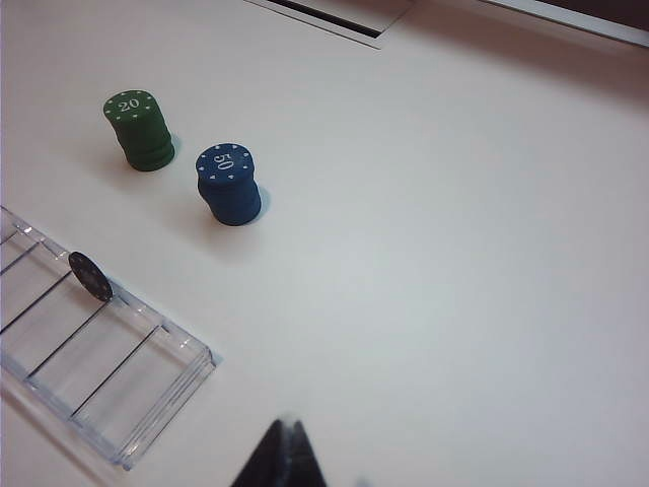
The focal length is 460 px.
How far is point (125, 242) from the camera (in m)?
0.34
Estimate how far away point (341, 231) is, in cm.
34.8
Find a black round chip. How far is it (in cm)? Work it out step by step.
Position in the image: (90, 275)
Edges: (71, 253), (109, 299)
Span in pixels = √((109 - 71)² + (299 - 253)²) = 60 px
Physical span ≈ 3.8 cm
Distance = focal length · physical span / span in pixels = 460 · 3.8 / 60 = 29.1 cm
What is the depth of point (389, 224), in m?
0.35
